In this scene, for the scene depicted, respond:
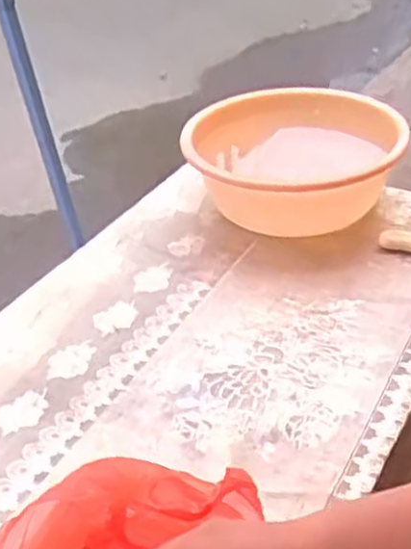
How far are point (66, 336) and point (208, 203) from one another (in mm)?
419

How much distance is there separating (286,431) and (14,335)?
1.362 feet

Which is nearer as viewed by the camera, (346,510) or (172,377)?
(346,510)

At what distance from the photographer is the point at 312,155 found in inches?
55.72

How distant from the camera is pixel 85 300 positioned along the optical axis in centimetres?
109.9

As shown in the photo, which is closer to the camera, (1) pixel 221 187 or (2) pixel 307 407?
(2) pixel 307 407

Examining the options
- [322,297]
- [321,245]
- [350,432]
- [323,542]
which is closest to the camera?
[323,542]

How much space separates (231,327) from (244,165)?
530 millimetres

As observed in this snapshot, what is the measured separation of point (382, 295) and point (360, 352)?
0.145 metres

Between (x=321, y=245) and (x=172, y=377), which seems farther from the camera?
(x=321, y=245)

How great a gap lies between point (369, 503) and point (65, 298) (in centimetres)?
74.8

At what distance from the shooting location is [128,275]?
1.167 m

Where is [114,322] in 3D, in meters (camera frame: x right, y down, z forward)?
(-0.131, 0.070, 1.063)

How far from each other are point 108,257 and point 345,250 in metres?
0.391

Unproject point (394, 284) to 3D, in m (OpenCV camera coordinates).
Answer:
(0.286, 0.015, 1.082)

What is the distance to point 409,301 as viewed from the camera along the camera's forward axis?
103.5 cm

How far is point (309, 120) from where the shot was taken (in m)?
1.376

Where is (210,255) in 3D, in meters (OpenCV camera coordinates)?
(0.009, -0.030, 1.211)

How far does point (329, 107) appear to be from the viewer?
133.7 centimetres

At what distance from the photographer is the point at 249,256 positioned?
1.173 meters

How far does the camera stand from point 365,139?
1.350m

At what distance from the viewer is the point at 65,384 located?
0.960m

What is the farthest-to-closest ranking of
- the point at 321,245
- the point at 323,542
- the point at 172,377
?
1. the point at 321,245
2. the point at 172,377
3. the point at 323,542
